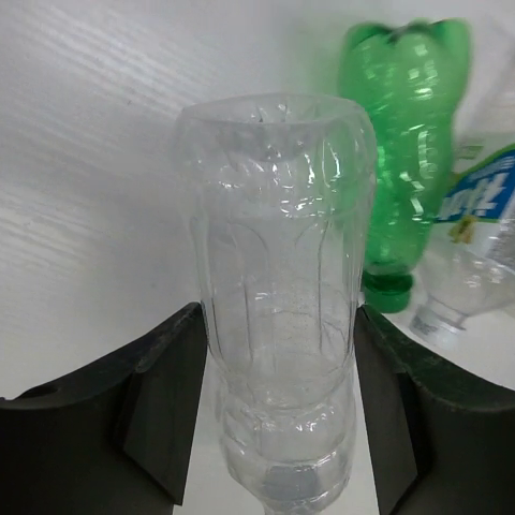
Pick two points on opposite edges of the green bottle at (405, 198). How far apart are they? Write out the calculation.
Physical span ≈ 15.2 cm
Endpoints: (405, 26), (405, 308)
Span in pixels = 308 - 26 = 282 px
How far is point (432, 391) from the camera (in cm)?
7.1
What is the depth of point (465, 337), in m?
0.322
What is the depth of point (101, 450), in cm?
6.7
